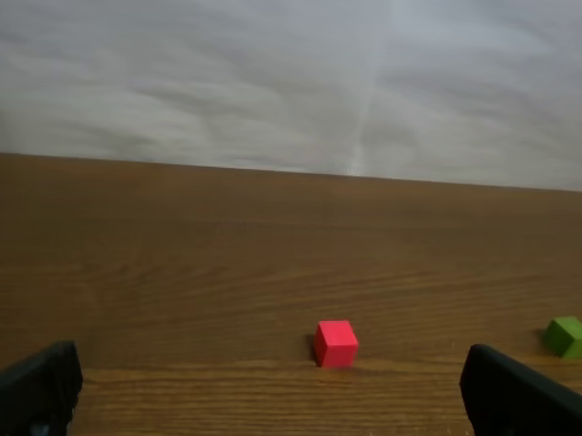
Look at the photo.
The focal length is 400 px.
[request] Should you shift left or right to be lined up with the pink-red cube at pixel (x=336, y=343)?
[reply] right
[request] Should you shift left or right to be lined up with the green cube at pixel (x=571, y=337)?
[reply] right
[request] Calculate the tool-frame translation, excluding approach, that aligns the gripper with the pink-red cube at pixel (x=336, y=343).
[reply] 1.7 inches to the right, 5.9 inches down
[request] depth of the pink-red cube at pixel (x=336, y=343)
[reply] 12.2 inches
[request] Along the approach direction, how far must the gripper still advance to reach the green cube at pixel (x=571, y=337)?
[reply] 8.5 inches
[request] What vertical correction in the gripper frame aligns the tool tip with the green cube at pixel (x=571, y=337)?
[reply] 7.0 inches down
